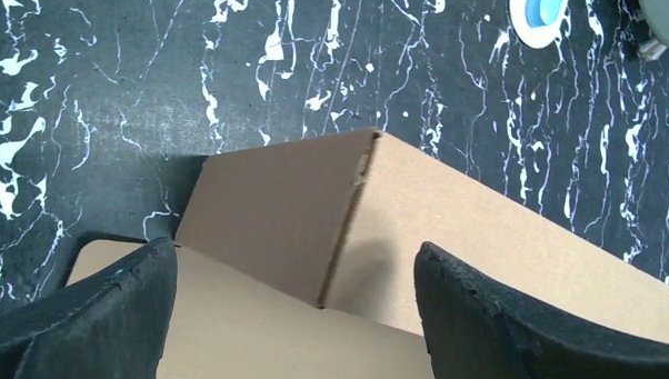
Identify the one closer to the camera: point column 233, row 169 or point column 316, row 246.
=> point column 316, row 246
I need to know if point column 245, row 96 is closer than 200 millimeters to the camera. True or false?
=> false
Find the depth of point column 137, row 120. I need it in millimeters. Number only.
=> 285
